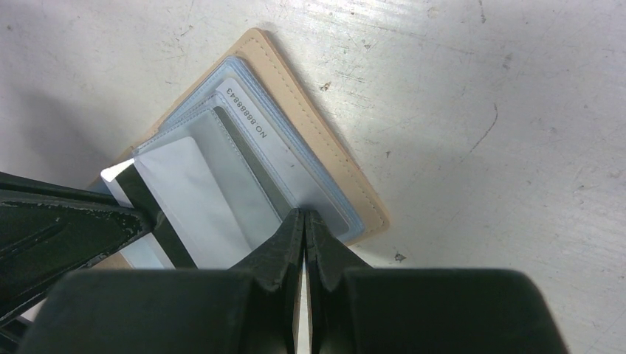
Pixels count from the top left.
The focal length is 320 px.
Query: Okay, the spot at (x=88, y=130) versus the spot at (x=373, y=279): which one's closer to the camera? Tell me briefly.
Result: It's the spot at (x=373, y=279).
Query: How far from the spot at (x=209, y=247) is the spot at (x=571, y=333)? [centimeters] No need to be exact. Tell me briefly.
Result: Roughly 17 centimeters.
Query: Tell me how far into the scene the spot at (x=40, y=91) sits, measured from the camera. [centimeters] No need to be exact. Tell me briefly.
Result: About 19 centimeters from the camera.
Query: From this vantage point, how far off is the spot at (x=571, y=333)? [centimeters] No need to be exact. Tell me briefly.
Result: The depth is 14 centimeters.
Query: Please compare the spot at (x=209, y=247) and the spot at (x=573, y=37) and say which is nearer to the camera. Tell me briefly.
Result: I'd say the spot at (x=573, y=37).
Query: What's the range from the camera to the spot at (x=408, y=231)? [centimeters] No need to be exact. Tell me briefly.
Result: It's 15 centimeters away.
